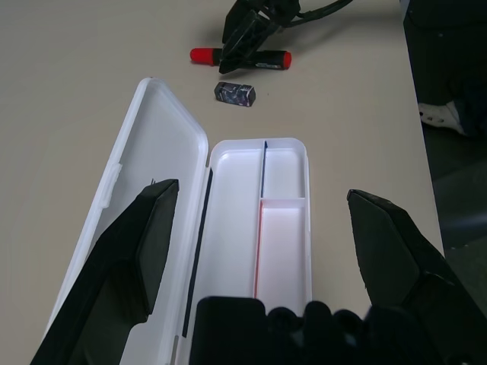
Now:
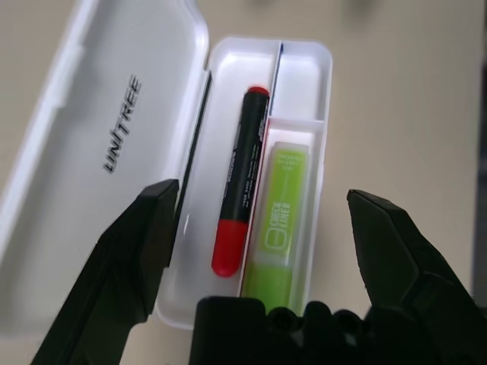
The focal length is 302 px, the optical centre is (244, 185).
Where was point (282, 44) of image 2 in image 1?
[266, 141]
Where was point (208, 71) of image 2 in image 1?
[209, 168]
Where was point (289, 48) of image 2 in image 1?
[272, 143]
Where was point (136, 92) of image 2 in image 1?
hidden
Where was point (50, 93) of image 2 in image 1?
[99, 197]
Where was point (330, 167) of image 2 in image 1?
[317, 234]
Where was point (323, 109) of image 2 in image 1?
[304, 188]
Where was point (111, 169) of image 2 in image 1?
hidden
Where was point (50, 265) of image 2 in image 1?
hidden
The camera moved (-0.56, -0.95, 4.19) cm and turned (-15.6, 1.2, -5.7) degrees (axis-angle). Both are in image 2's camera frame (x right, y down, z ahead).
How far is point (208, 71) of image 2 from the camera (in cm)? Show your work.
Match in image 1: (209, 168)
Lens distortion: small
Without the rotation = (209, 168) rotated by (15.6, -1.2, 5.7) degrees = (207, 78)
Parallax in y = 78 - 71 = 7 px, too small to triangulate
Depth ~ 21.7 cm
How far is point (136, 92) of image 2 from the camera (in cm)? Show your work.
Match in image 1: hidden, so can't triangulate
Depth ~ 16.7 cm
